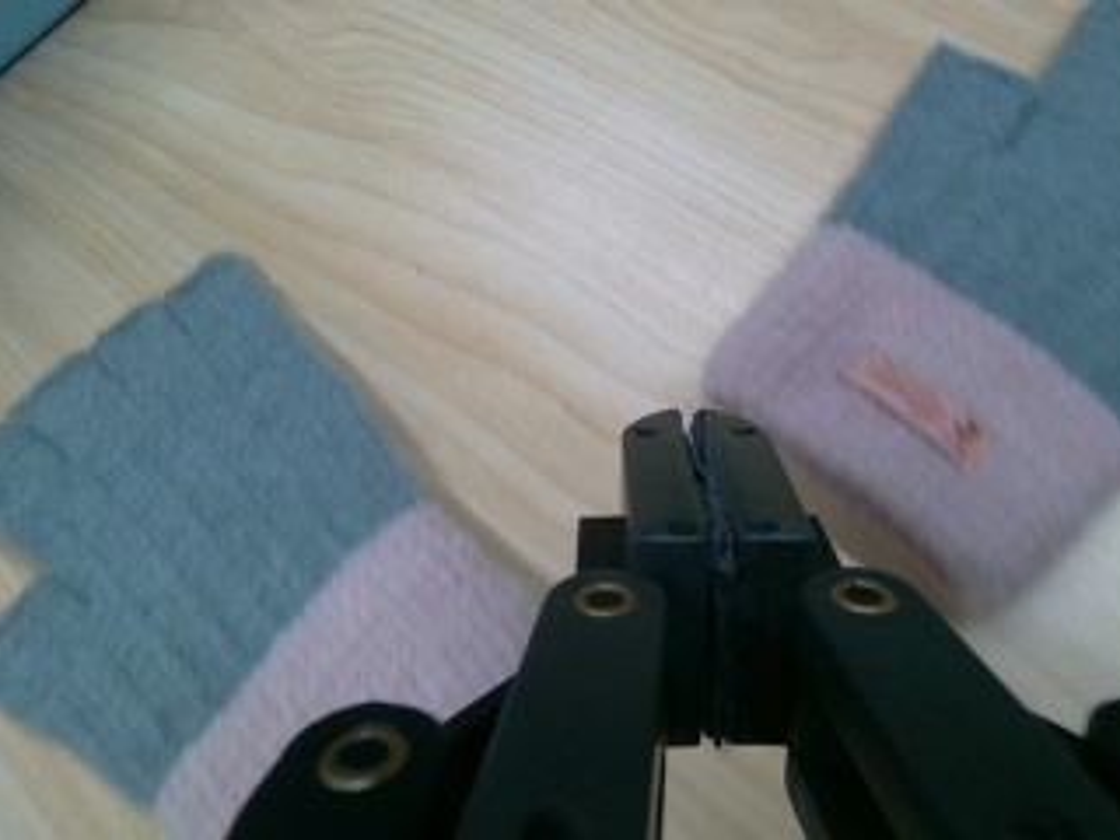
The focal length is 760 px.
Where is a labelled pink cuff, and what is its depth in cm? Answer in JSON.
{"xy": [964, 446], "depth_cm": 15.5}
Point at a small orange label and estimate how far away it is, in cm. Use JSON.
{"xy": [880, 376], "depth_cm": 16.6}
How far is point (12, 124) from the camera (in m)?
0.24
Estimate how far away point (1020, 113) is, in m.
0.20
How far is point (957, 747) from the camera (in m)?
0.05
